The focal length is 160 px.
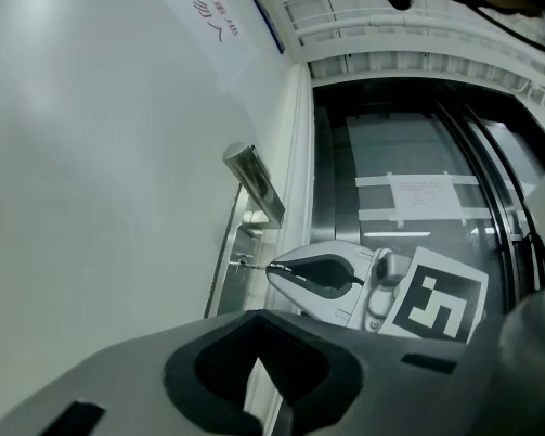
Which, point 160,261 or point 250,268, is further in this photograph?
point 250,268

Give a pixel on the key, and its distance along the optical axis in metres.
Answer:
(254, 266), 0.238 metres

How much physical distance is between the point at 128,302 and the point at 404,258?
22.1 cm

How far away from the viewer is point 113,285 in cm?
7.9

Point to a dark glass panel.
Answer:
[418, 194]

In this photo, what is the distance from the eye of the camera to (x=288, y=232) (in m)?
0.314

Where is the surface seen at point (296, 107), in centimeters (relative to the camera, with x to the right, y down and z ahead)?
(8.2, -35.2, 47.6)

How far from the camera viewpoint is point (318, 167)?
714 mm

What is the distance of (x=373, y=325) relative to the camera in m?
0.108

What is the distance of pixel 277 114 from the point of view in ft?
1.316

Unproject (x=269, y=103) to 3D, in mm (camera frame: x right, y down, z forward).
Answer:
(-3, -277, 356)

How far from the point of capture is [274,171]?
13.45 inches

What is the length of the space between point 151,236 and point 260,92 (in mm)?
362

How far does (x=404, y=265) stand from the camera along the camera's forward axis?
0.110 metres

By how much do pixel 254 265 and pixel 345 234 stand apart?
20.13 inches

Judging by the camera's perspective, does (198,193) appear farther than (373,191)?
No

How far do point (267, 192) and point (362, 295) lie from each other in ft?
0.443

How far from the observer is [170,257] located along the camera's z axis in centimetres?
12.8
